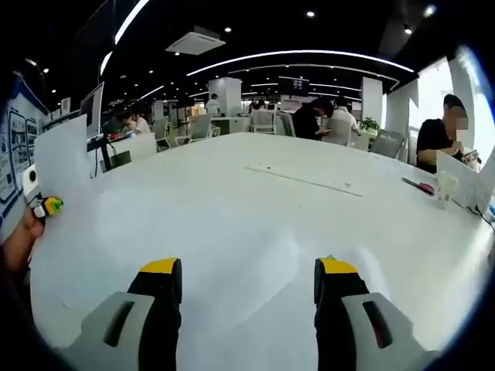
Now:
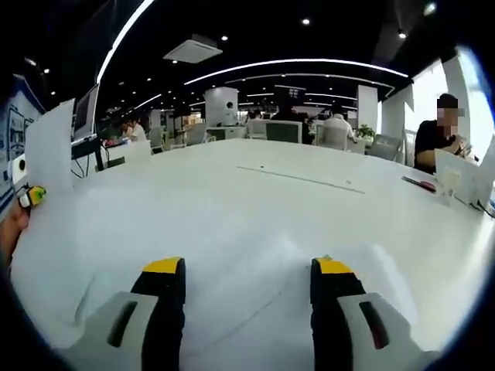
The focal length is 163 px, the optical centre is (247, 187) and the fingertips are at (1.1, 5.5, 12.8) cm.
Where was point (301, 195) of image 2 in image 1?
[305, 198]
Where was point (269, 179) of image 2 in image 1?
[273, 181]
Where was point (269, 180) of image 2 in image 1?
[273, 182]
